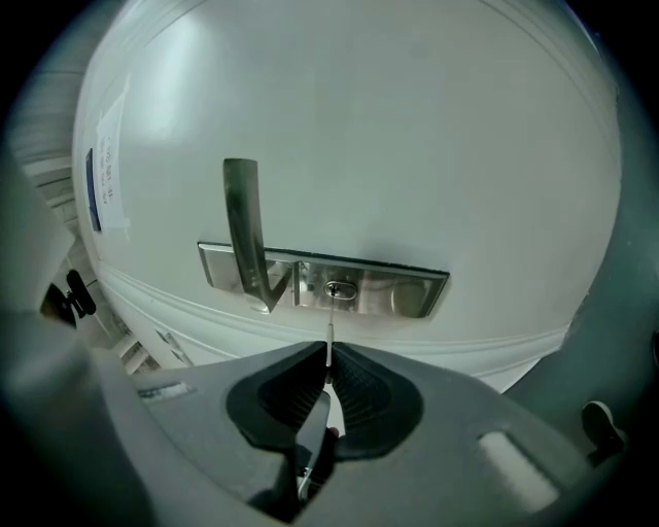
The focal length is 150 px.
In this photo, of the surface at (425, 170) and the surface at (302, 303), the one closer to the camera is the surface at (425, 170).
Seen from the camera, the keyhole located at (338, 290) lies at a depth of 7in.
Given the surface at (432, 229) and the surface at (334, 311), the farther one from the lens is the surface at (334, 311).
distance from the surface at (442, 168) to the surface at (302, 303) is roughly 8in
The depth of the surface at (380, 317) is 8in.
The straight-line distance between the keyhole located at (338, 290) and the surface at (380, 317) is 3in.
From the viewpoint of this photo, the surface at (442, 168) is 4in away.
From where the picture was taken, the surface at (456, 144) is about 4in away.
